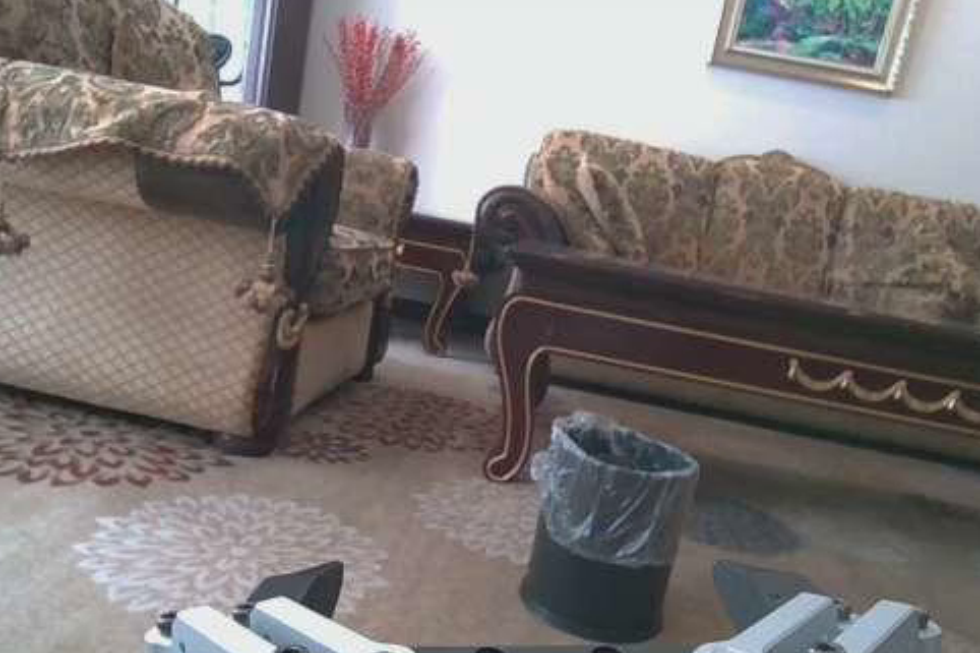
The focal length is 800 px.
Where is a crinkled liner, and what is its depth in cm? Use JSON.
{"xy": [615, 485], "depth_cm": 111.0}
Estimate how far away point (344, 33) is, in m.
3.395
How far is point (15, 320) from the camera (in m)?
1.581
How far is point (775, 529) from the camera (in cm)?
179.0
